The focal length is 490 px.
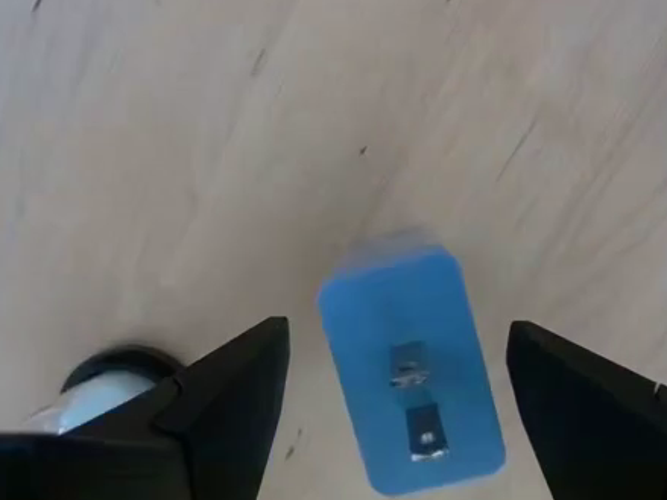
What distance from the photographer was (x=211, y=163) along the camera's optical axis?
0.15 m

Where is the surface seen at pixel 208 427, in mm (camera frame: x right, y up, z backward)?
(-16, -23, -65)

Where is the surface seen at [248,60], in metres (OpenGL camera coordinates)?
(-0.024, 0.054, -0.141)

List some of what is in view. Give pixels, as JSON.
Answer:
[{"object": "blue plug block", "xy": [410, 362]}]

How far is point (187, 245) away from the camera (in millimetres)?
150

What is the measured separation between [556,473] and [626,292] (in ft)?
0.26

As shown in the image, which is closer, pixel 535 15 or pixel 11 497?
pixel 11 497

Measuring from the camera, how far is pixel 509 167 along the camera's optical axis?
139mm

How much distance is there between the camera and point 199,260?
0.15 metres

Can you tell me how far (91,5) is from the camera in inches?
5.62

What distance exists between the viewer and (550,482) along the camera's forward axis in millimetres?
86

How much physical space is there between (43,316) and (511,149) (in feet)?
0.50

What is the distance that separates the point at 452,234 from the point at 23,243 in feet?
0.43

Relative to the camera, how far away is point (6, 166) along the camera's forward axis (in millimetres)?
151

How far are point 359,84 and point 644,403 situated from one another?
10.7cm

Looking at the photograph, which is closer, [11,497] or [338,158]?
[11,497]

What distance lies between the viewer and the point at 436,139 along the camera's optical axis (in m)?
0.14

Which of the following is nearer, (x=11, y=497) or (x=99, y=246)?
(x=11, y=497)
